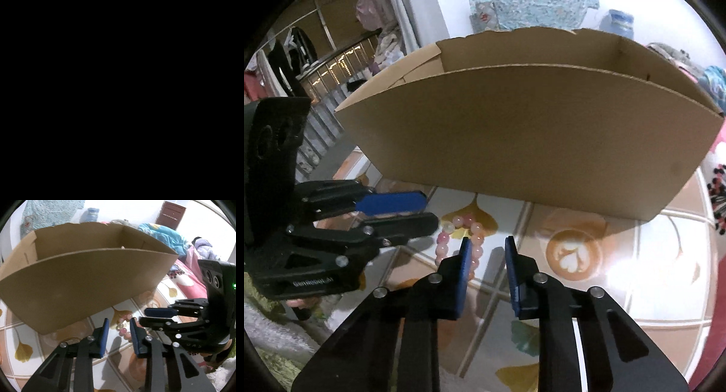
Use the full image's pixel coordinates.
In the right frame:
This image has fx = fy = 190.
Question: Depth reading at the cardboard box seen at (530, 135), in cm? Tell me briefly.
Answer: Looks like 9.8 cm.

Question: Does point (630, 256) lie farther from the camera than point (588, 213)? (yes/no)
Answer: no

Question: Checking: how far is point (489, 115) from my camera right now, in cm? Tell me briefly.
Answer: Roughly 9.4 cm.

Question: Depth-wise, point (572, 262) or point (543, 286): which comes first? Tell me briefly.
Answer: Point (543, 286) sits closer.

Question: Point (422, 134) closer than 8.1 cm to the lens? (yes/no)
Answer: no

